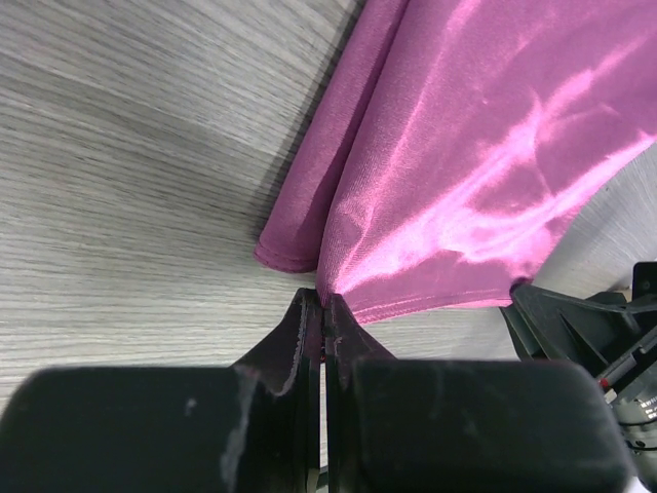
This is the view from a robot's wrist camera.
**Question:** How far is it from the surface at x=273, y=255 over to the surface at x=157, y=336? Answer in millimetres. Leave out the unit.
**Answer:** 51

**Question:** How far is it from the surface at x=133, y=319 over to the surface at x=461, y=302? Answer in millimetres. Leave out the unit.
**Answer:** 193

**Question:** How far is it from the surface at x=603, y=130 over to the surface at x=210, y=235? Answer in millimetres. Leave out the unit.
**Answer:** 236

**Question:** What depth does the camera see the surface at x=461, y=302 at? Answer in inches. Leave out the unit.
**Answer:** 10.1

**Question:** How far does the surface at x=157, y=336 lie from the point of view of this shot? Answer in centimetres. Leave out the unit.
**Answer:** 14.5

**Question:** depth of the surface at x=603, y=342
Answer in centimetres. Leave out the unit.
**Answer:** 29.0

